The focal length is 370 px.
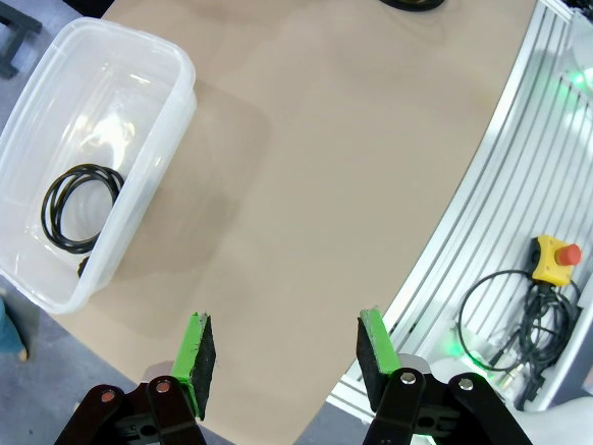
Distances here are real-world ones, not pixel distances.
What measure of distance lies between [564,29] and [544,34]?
91 millimetres

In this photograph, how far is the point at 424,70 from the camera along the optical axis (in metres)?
0.47

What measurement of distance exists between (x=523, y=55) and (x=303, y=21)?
491mm

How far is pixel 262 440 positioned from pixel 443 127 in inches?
19.73

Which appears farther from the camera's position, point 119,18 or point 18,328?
point 18,328

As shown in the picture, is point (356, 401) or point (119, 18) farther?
point (356, 401)

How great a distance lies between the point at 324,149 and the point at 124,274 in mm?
315

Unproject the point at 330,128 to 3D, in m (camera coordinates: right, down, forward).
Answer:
(0.044, -0.122, 0.469)

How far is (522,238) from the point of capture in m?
0.61

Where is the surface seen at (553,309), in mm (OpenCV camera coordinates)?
(518, 168, 602)

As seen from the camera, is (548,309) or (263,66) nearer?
(263,66)

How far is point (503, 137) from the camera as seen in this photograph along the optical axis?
2.017 ft

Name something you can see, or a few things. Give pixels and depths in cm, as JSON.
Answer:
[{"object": "yellow emergency stop button", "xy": [558, 258], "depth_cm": 54.1}, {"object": "bin", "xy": [180, 101], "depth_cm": 37.2}]

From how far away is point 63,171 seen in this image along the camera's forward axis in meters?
0.45

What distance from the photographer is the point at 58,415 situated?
1312 millimetres

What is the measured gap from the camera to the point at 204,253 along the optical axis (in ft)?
1.52

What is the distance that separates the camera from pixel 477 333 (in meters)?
0.60

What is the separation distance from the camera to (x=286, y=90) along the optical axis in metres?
0.47
